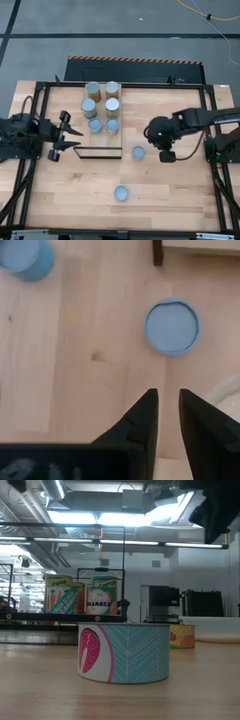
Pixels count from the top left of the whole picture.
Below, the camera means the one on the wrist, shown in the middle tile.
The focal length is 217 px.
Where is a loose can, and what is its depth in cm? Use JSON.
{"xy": [172, 327], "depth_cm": 24.4}
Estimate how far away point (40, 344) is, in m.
0.28
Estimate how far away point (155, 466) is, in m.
0.28
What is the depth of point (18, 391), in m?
0.28
